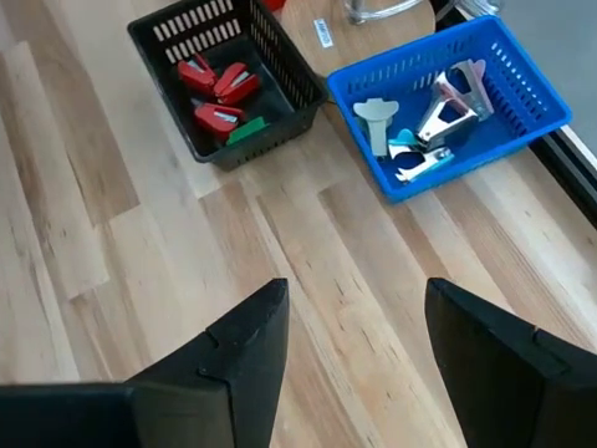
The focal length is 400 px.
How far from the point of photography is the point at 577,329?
0.28m

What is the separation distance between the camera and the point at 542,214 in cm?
31.6

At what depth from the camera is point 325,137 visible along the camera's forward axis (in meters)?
0.36

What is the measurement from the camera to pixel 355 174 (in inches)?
13.54

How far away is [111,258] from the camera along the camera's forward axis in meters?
0.34

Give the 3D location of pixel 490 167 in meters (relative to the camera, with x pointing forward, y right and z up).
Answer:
(0.334, 0.165, 0.048)

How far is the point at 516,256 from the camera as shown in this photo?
30.7 centimetres

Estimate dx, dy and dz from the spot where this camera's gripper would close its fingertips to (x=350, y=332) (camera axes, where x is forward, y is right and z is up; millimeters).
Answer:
(193, 22, -63)

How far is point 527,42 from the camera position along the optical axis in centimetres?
137.1

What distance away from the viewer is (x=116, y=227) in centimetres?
34.7

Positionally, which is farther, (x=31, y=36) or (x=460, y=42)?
(x=31, y=36)

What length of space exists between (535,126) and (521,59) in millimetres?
54

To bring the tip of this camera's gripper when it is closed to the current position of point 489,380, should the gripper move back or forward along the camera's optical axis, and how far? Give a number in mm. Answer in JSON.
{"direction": "back", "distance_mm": 37}

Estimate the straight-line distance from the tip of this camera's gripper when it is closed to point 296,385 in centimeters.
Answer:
21.0

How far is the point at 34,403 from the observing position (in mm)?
37

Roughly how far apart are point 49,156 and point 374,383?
0.34m

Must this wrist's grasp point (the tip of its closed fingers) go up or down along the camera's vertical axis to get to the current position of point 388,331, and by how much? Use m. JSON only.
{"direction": "down", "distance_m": 0.062}

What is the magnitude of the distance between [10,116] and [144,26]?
0.532 feet

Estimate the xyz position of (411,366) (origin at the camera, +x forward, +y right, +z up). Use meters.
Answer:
(0.289, 0.083, -0.104)

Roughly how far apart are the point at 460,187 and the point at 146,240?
0.27 meters

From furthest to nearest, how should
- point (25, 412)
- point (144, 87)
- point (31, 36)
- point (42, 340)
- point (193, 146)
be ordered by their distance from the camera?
point (31, 36) > point (144, 87) > point (42, 340) > point (193, 146) > point (25, 412)

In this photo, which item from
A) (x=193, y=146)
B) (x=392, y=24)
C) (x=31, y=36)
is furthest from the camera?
(x=31, y=36)

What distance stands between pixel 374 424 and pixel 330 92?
246 mm

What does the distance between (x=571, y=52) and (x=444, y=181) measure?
1447mm

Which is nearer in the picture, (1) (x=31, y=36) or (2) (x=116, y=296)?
(2) (x=116, y=296)

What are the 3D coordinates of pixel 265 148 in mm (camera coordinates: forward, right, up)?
(337, -27, 62)
